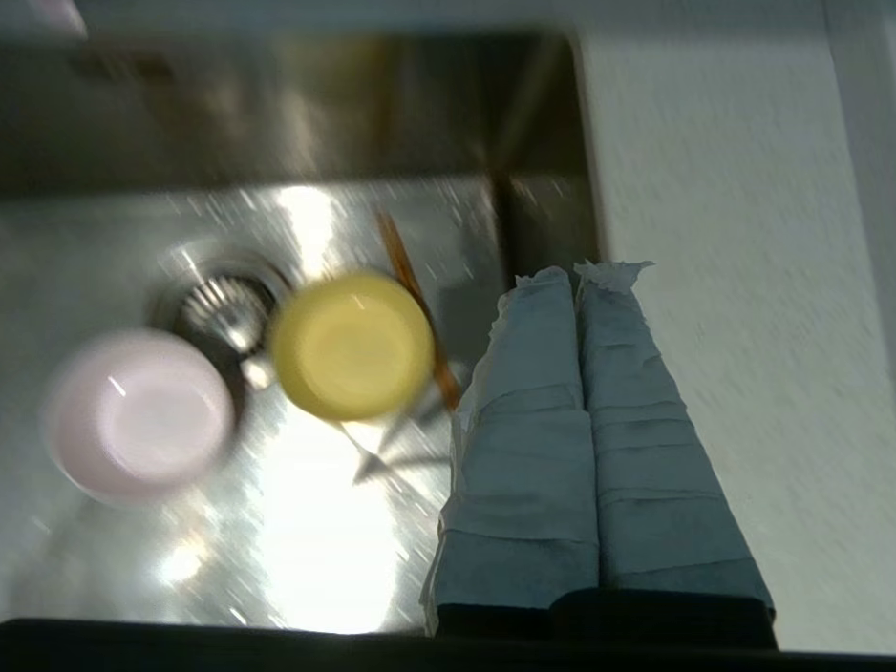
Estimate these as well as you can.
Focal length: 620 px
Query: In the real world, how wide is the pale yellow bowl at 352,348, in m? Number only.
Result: 0.125
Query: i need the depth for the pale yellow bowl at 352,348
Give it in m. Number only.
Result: 0.506
